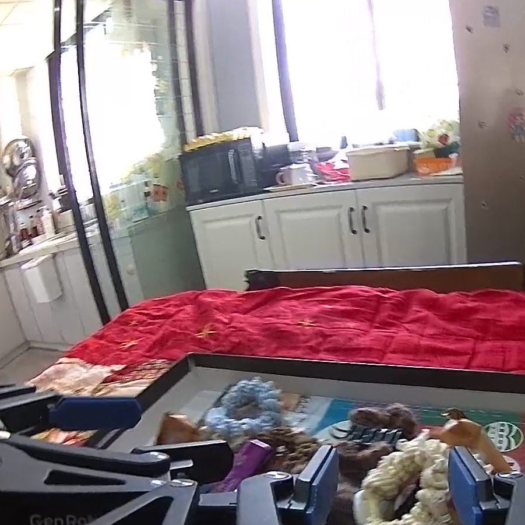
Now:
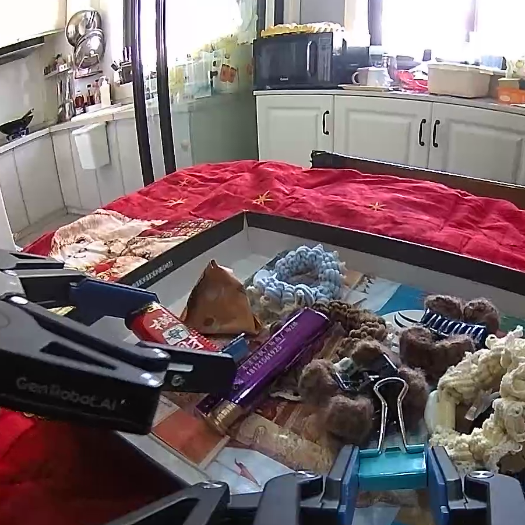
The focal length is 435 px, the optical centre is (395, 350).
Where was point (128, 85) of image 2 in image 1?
[68, 214]
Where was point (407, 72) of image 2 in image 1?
[328, 163]
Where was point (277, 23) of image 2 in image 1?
[198, 134]
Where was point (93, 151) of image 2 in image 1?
[45, 283]
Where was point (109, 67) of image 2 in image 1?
[48, 196]
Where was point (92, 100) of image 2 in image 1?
[36, 231]
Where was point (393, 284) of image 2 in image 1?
[326, 400]
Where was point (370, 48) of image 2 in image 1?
[289, 145]
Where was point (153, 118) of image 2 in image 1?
[96, 246]
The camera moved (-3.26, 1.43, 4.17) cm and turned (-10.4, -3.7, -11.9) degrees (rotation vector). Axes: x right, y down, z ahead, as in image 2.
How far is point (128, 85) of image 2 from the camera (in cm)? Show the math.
Same point in image 1: (68, 214)
Lens distortion: too large to triangulate
Estimated depth ≈ 245.2 cm
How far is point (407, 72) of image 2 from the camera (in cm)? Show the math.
Same point in image 1: (328, 163)
Lens distortion: too large to triangulate
Estimated depth ≈ 165.5 cm
